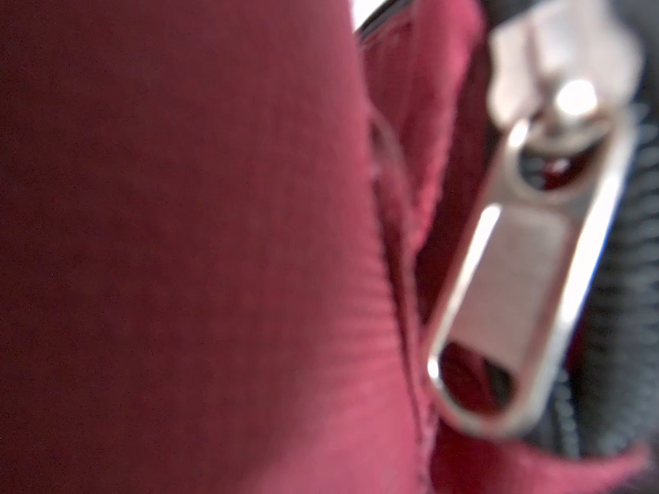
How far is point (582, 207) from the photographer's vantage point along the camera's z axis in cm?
4.9

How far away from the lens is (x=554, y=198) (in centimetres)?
5.1

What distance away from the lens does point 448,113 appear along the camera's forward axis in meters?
0.057

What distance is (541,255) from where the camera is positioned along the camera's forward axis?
52mm

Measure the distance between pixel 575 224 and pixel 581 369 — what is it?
1.08 inches

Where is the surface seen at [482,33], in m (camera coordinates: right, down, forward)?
(0.030, -0.040, 0.054)

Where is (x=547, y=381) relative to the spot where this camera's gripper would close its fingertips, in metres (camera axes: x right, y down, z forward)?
(0.039, -0.026, -0.044)

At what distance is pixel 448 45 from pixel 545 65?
0.058ft

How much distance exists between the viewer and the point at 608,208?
0.047 m

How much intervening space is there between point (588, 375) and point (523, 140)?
0.044m

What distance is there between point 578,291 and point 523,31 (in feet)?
0.151

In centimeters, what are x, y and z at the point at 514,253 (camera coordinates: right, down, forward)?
(3.6, 0.1, 5.4)

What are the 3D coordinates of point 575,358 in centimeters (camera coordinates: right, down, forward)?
(4.9, 2.1, 5.5)

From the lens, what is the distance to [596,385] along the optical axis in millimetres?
53

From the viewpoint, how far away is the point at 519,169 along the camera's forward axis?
53mm

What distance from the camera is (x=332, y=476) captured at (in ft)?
0.174

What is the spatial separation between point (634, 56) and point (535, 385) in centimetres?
5.6

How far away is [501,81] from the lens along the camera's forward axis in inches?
2.06

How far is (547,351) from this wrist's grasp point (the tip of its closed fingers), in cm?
6.7

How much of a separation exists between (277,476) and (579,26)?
3.45 inches
